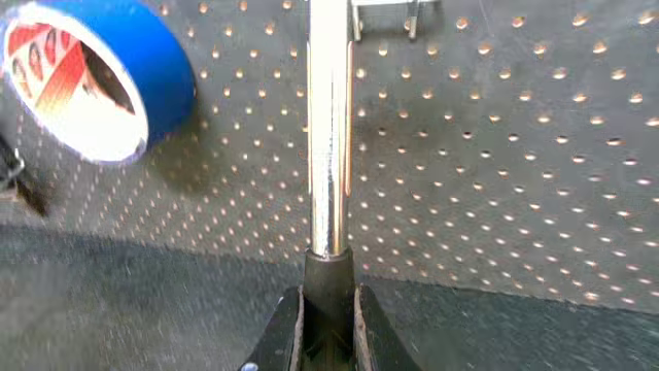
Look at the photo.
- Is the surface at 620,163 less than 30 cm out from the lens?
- yes
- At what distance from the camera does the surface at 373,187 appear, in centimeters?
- 25.1 cm
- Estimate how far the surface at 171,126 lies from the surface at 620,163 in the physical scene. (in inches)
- 11.0 in
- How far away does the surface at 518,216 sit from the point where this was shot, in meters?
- 0.238 m
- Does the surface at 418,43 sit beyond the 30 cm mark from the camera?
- no
